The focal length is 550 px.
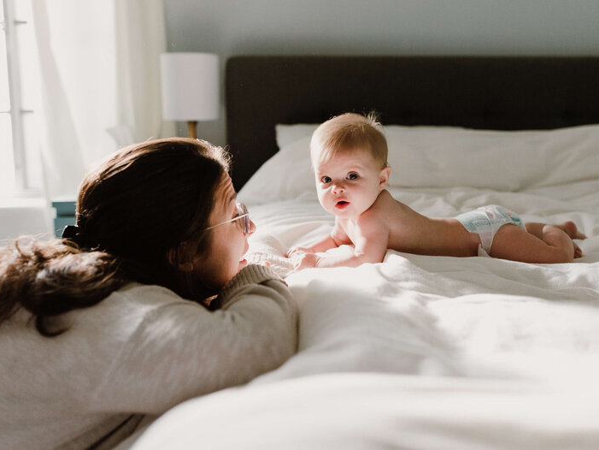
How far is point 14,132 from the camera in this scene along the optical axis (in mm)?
3034

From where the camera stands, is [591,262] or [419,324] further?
[591,262]

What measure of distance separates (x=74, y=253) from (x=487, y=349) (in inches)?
23.2

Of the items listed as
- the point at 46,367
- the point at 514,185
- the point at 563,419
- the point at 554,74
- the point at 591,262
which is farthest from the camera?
the point at 554,74

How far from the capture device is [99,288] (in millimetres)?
707

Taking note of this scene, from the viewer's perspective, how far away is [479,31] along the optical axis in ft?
9.67

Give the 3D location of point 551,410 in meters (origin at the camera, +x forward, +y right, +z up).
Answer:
(0.54, 0.24, -0.18)

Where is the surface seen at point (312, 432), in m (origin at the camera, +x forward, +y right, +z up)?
(0.51, 0.01, -0.19)

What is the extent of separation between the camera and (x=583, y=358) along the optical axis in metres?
0.70

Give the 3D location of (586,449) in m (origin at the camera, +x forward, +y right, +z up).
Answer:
(0.50, 0.26, -0.20)

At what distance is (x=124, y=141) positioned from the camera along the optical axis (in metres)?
2.77

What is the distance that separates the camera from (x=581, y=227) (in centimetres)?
168

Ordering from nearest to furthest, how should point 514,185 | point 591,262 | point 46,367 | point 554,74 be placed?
point 46,367 < point 591,262 < point 514,185 < point 554,74

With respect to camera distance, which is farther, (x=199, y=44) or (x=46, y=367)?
(x=199, y=44)

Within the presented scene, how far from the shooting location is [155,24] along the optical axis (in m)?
2.85

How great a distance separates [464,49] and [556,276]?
2164 mm

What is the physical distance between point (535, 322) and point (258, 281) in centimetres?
42

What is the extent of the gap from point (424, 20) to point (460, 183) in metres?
1.14

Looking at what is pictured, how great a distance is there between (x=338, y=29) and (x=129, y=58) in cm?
110

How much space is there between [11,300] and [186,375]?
0.80 feet

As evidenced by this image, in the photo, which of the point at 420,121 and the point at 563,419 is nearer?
the point at 563,419

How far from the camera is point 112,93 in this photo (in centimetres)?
282

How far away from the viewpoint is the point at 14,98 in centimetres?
302
